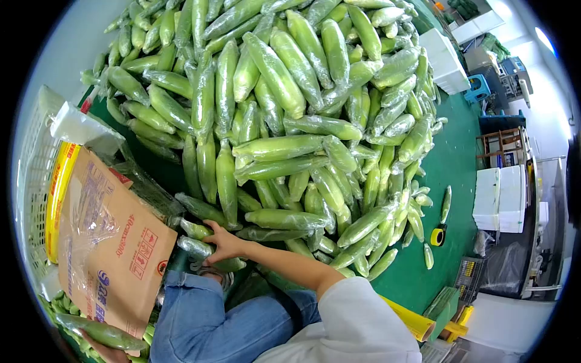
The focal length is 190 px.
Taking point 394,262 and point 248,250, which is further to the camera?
point 394,262

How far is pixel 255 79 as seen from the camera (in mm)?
405

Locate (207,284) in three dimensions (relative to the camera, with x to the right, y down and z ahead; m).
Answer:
(-0.211, 0.245, 0.357)

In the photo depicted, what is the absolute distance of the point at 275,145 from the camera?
0.42m

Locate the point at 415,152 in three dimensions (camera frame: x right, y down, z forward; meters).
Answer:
(0.424, -0.102, 0.563)

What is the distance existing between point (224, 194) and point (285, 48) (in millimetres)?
407

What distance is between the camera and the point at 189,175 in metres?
0.48

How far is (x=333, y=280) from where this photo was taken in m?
0.30

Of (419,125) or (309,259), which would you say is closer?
(309,259)

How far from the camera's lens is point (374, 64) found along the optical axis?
0.39 m

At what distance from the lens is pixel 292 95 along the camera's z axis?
0.38 meters

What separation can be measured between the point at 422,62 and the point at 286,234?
84.6 centimetres

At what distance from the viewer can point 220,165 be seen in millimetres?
491

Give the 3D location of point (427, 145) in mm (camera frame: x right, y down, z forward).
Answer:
(555, -155, 643)

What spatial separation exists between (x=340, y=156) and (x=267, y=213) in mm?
256

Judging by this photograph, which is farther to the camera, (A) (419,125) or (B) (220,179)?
(A) (419,125)

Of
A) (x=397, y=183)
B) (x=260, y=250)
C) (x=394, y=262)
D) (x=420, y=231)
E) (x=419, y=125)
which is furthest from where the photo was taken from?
(x=394, y=262)

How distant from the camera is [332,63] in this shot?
0.36 metres

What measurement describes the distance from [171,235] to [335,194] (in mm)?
450

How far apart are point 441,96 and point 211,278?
6.874ft

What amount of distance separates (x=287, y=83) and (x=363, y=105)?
259 mm

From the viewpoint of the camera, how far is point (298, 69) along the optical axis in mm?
361

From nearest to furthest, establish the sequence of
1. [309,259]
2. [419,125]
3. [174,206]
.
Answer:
[309,259] → [174,206] → [419,125]
